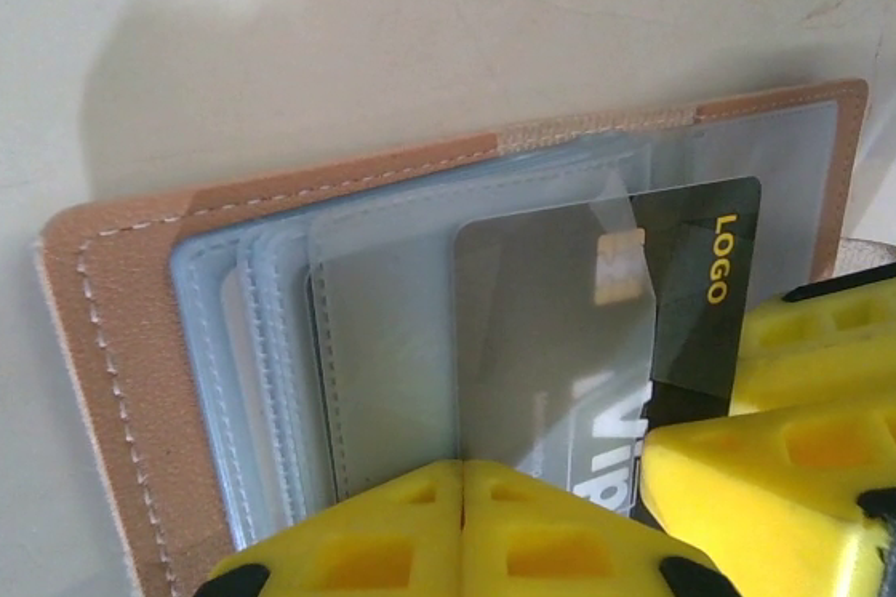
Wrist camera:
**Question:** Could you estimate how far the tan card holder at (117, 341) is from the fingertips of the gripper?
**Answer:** About 5.3 cm.

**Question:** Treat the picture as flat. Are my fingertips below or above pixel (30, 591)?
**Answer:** Above.

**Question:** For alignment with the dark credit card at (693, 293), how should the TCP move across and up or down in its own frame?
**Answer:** Right by 3.8 cm, up by 2.1 cm.

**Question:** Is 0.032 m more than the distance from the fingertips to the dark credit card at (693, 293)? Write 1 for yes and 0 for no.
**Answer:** 0

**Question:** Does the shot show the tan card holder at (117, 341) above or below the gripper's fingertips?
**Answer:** Above.

